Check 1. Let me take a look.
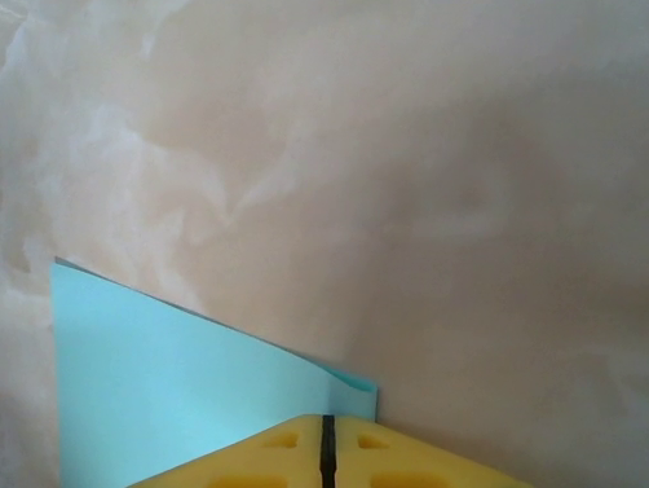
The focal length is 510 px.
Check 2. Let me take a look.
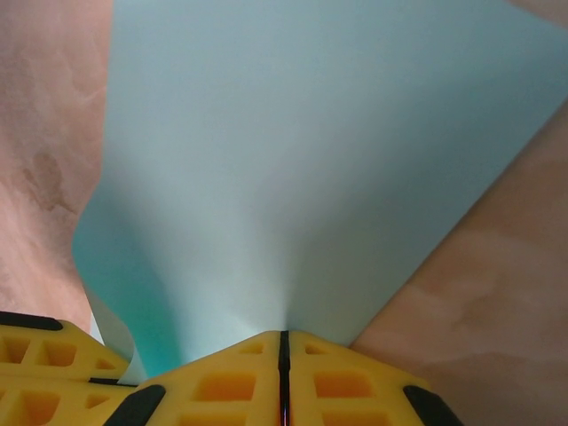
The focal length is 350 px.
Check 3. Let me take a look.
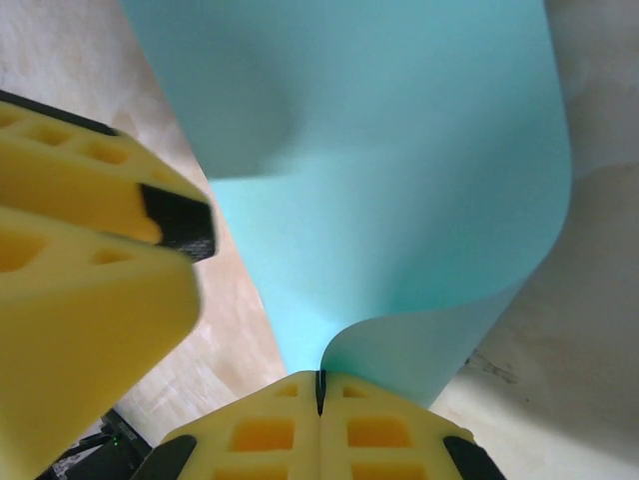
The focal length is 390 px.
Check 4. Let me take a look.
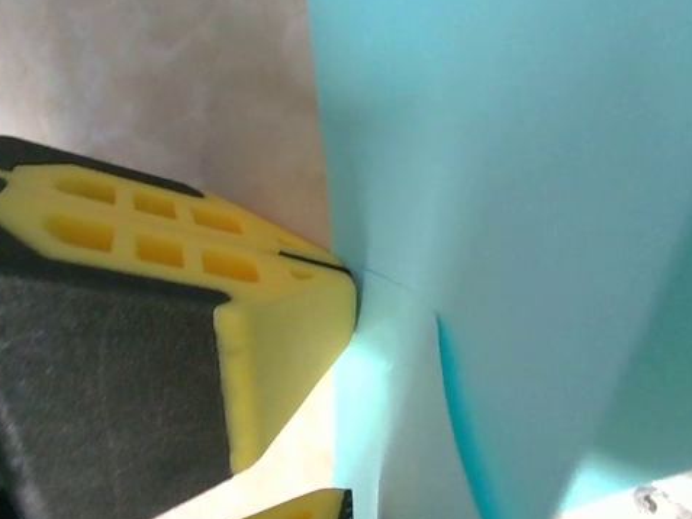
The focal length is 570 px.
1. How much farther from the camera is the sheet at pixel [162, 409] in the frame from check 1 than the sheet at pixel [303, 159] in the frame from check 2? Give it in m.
0.048 m
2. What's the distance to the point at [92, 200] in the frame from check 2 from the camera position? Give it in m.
0.133 m
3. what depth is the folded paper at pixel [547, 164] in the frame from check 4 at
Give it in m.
0.084 m
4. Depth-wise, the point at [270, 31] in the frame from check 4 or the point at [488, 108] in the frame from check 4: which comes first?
The point at [488, 108] in the frame from check 4
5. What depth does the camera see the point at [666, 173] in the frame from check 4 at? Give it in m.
0.073 m
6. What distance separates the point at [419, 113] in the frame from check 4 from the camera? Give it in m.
0.099 m
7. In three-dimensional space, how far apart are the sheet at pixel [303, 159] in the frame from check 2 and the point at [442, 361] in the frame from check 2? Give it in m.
0.051 m
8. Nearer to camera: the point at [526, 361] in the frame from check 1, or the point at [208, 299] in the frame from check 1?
The point at [526, 361] in the frame from check 1
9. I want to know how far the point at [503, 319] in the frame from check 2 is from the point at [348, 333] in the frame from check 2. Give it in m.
0.033 m
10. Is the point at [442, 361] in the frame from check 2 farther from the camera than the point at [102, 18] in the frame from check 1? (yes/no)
No
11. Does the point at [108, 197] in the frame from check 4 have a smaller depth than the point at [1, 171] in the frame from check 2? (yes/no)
Yes
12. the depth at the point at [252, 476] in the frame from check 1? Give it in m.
0.070 m
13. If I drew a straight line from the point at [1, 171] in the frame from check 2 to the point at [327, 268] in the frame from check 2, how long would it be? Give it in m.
0.190 m
